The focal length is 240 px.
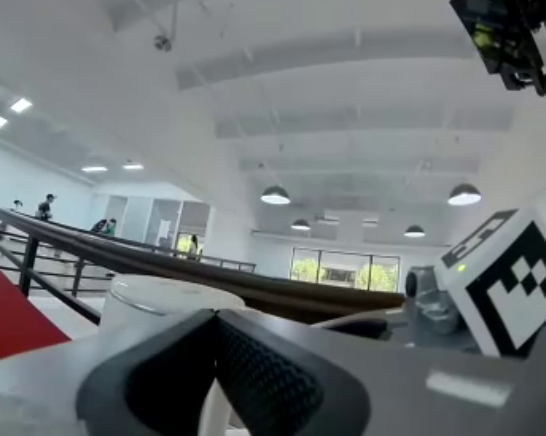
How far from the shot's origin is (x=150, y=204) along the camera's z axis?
14.890ft

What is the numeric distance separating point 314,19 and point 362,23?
52.8 cm

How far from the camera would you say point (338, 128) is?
12.648ft

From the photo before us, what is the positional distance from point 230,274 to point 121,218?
4996mm

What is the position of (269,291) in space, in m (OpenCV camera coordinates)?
(-0.003, 0.129, 0.422)

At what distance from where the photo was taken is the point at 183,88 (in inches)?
123.32

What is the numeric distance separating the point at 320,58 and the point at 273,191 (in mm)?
2008

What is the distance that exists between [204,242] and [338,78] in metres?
3.80

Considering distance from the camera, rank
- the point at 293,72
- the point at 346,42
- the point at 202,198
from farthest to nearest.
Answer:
the point at 202,198 → the point at 293,72 → the point at 346,42

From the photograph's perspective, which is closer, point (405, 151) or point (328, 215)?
point (405, 151)

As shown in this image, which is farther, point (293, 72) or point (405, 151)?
point (405, 151)

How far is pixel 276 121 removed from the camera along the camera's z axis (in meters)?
4.03

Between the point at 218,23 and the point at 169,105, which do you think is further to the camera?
the point at 169,105

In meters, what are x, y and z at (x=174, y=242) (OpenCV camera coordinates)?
(-1.986, 0.545, 4.646)

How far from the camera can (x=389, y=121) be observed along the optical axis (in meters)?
3.67

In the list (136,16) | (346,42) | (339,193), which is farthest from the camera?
(339,193)

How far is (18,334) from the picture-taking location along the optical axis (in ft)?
1.05

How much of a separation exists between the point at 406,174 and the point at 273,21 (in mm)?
3986

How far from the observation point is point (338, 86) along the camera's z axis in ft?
10.43

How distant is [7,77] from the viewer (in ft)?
3.31

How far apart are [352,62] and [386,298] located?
306.1cm

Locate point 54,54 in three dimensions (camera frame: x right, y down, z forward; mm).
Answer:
(-2028, -1588, 1371)

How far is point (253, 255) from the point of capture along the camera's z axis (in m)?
6.12
